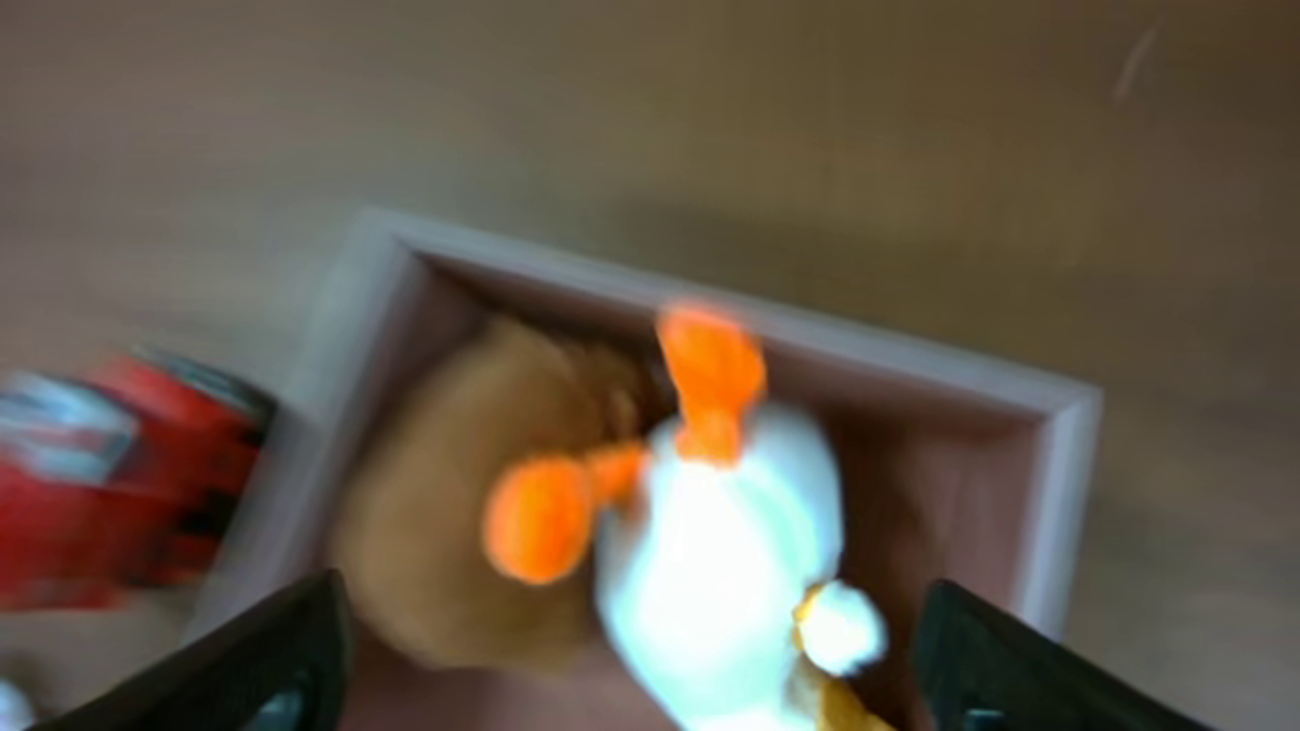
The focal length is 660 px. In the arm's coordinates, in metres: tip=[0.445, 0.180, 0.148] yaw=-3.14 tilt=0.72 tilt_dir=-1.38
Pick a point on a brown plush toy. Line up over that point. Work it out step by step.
Brown plush toy: at (535, 394)
Where the gripper would land: (695, 581)
Offset right in the picture ≈ -0.046 m
Offset up in the picture ≈ 0.051 m
Picture right, in the arm's axes = (cos(yaw), sin(yaw)) = (cos(-3.14), sin(-3.14)) = (-1.000, -0.002)
Picture up, in the arm's axes = (-sin(yaw), cos(yaw)) = (0.002, -1.000)
Move = offset right * picture right + offset up * picture up = -0.046 * (-1.000, -0.002) + 0.051 * (0.002, -1.000) = (0.046, -0.051) m
Goal = tip + move = (0.445, 0.180) + (0.046, -0.051) = (0.491, 0.129) m
Length of the move = sqrt(0.046^2 + (-0.051)^2) = 0.069 m
Lined up to begin with (within 0.02 m)? 0.069 >= 0.02, so no
